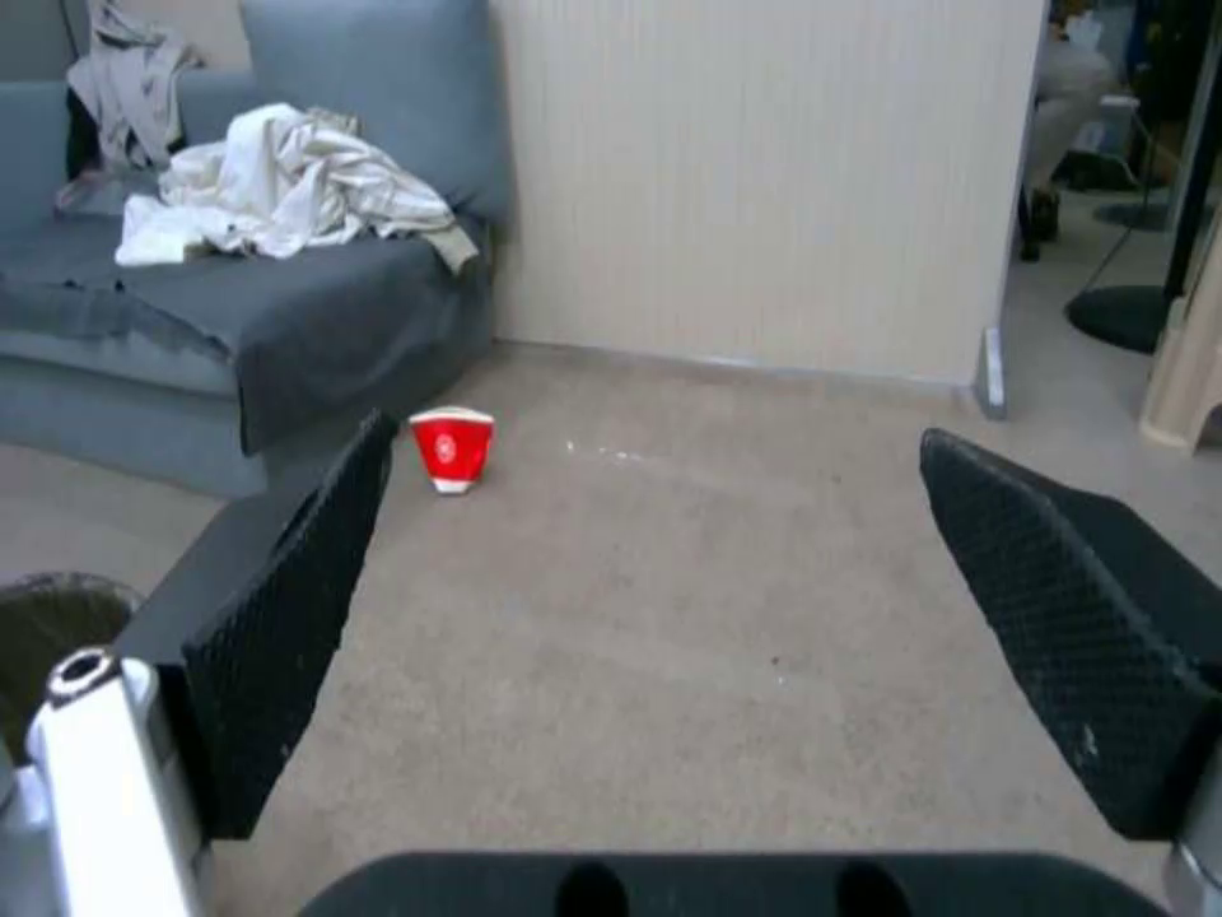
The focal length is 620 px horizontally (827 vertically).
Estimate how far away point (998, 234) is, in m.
1.250
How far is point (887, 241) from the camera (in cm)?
131.7
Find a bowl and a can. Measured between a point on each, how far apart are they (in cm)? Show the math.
Bowl: at (452, 451), depth: about 110.6 cm
Can: at (51, 624), depth: about 49.1 cm
Difference in the image plane: about 19.7 cm
Depth difference = 110.6 - 49.1 = 61.5 cm
Straight-line distance = sqrt(difference in the image plane^2 + depth difference^2) = sqrt(19.7^2 + 61.5^2) = 64.6 cm
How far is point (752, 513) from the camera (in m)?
1.025
